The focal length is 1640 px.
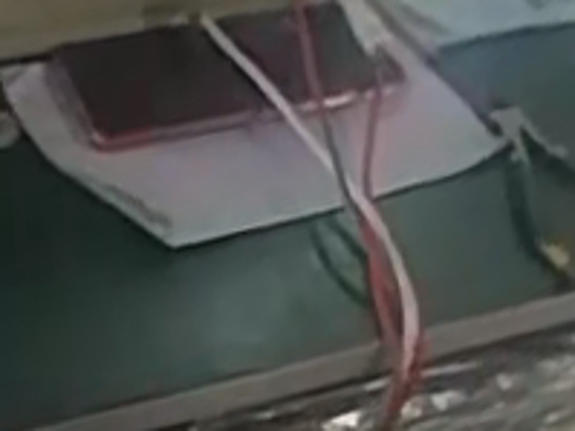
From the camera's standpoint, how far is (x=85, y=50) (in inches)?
33.21

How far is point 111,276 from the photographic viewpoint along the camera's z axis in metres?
0.73

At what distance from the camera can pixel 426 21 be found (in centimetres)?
90.1

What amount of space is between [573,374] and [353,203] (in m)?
0.18

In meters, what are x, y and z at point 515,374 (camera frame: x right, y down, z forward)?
(0.117, 0.082, 0.852)

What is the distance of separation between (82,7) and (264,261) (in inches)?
7.33

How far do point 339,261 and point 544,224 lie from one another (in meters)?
0.10

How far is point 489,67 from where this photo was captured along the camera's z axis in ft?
2.87

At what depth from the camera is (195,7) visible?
2.896 feet

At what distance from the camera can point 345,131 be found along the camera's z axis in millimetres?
801

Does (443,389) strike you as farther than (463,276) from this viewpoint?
Yes

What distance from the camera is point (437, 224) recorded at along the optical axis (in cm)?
77.0

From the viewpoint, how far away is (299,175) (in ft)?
2.57

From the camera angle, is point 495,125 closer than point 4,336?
No

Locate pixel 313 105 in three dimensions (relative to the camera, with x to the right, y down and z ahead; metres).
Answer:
(0.013, -0.055, 0.824)

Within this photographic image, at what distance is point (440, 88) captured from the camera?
2.755 feet

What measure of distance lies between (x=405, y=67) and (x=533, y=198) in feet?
0.31

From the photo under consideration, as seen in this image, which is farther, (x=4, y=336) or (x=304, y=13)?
(x=304, y=13)

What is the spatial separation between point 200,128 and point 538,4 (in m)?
0.24

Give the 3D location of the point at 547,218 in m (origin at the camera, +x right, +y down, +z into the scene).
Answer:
(0.122, 0.001, 0.782)

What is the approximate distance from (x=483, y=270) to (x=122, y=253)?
0.16 metres
